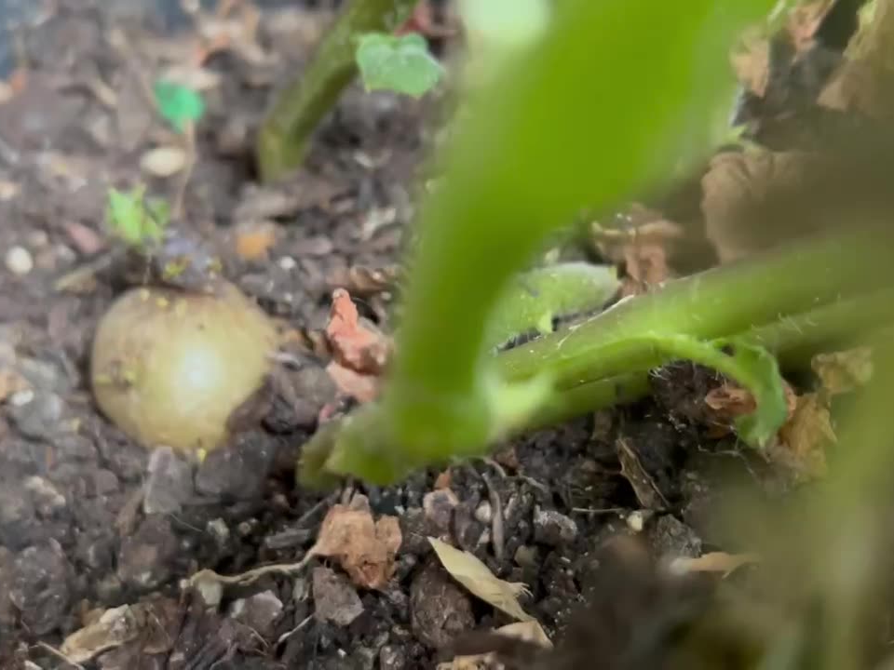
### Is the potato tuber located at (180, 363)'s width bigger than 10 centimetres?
no

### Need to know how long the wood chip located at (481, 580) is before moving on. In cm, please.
I'd guess 2.8 centimetres.

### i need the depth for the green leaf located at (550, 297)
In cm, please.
I'd estimate 39.0 centimetres.

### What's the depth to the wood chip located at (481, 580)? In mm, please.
Approximately 363 millimetres.

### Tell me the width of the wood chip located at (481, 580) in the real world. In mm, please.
Just about 6 millimetres.

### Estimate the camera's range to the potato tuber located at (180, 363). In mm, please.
It's 411 millimetres away.

